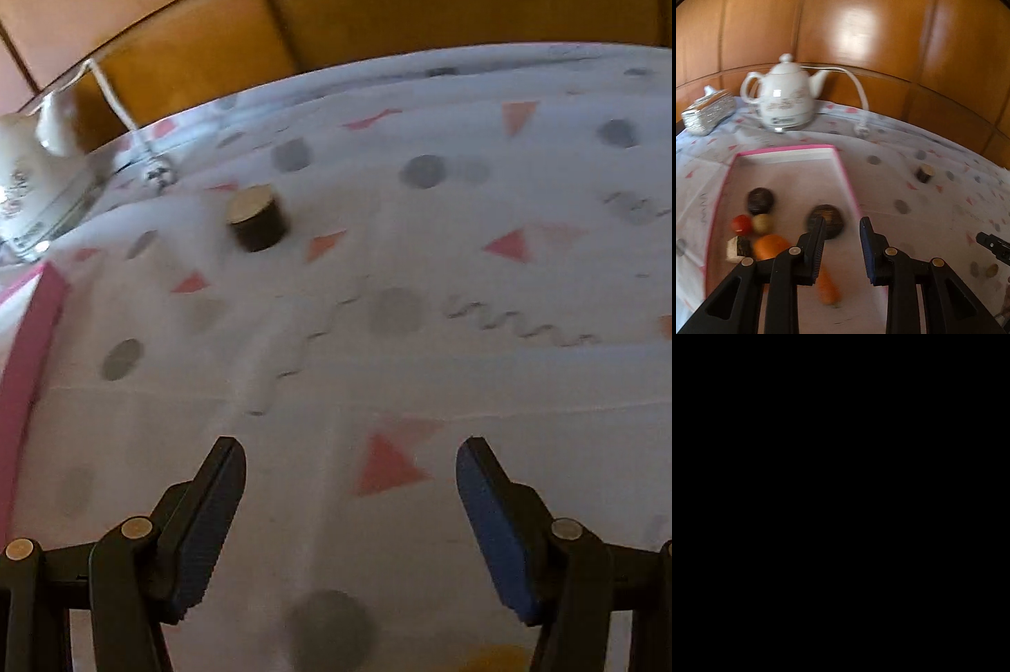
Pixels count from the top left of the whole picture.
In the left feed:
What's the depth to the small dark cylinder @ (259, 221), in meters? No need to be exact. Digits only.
0.24
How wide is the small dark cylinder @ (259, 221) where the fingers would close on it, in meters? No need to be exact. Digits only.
0.03
